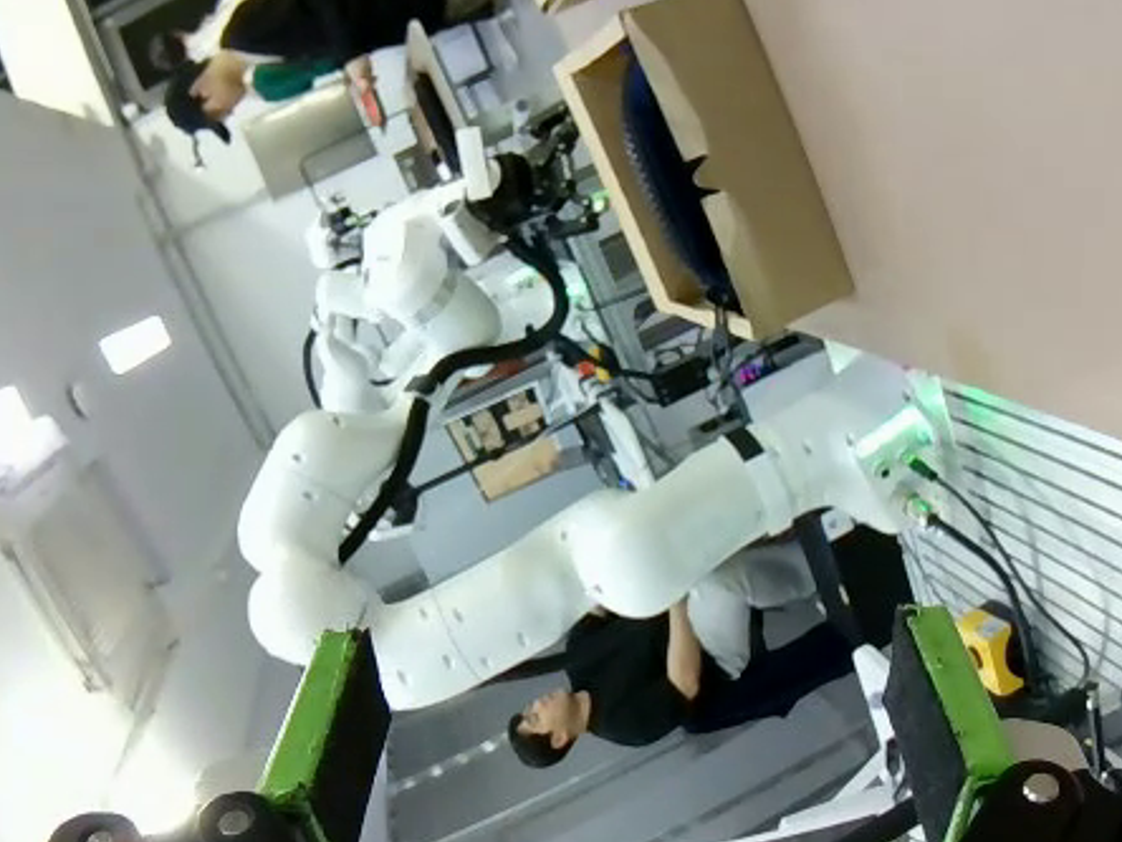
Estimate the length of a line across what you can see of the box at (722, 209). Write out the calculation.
Physical size ≈ 23.7 cm
Endpoints: (636, 9), (775, 332)
Apparent size = sqrt((775 - 636)^2 + (332 - 9)^2) = 352 px
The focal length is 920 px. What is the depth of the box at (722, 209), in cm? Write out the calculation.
Distance = focal length * physical size / apparent size = 920 * 23.7 / 352 = 61.9 cm
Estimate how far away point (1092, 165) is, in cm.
34.8
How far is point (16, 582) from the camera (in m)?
2.452
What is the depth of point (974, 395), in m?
0.811
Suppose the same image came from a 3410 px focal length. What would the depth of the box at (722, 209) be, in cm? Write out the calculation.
Distance = focal length * physical size / apparent size = 3410 * 23.7 / 352 = 229.6 cm
